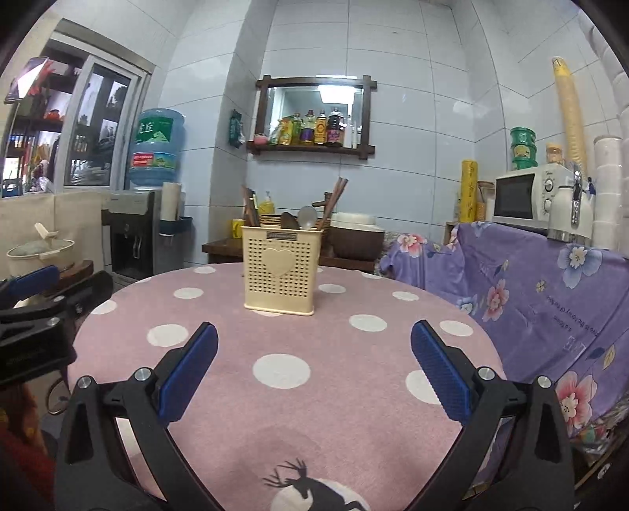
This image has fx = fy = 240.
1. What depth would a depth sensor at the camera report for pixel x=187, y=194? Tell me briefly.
Estimated at 1110mm.
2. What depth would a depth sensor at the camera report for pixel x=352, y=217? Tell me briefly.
Estimated at 945mm.
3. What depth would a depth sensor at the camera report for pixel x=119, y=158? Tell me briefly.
Estimated at 911mm.
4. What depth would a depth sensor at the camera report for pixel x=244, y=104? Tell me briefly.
Estimated at 1245mm.
